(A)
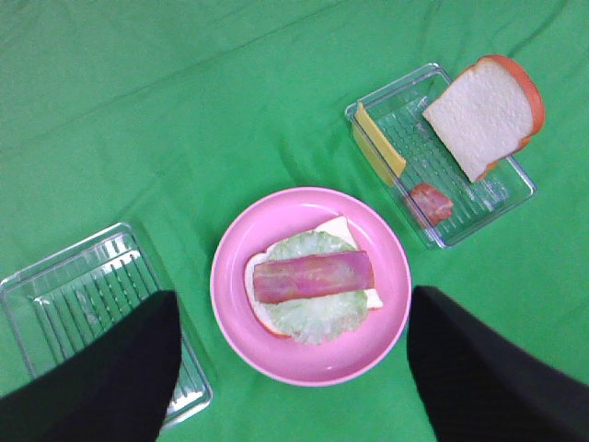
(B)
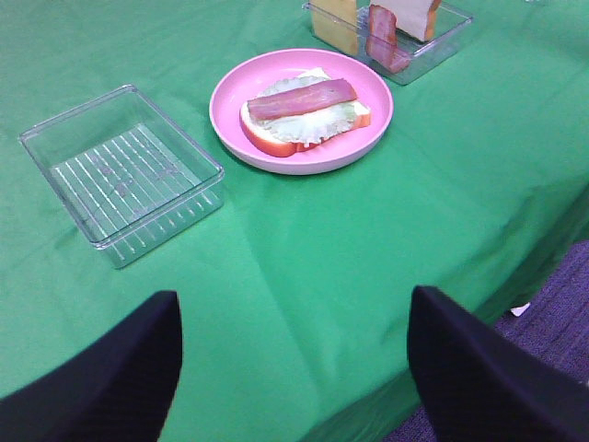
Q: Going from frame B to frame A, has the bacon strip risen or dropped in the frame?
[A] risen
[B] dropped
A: B
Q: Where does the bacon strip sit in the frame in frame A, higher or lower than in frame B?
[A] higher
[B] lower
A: B
